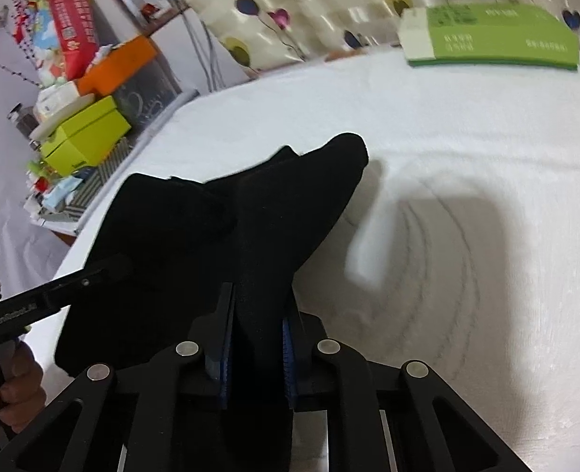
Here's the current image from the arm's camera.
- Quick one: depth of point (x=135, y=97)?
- around 588 mm
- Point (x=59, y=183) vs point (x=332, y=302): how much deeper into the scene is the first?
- around 316 mm
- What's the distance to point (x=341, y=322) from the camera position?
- around 157 mm
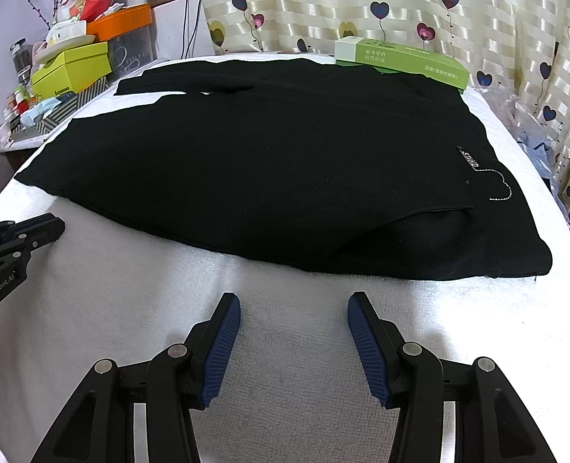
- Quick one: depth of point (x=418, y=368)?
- around 63 mm
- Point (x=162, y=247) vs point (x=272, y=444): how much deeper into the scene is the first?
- around 68 mm
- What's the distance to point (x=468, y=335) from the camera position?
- around 103 mm
